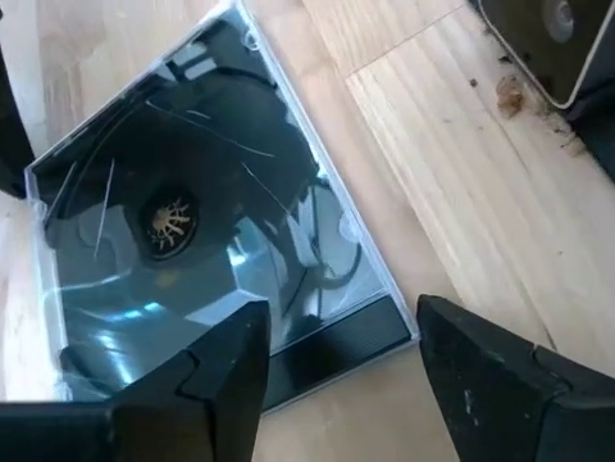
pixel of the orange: Not in frame
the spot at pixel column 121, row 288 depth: 14 cm
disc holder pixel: column 168, row 222
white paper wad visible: No
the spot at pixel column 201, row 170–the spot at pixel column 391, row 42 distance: 7 cm
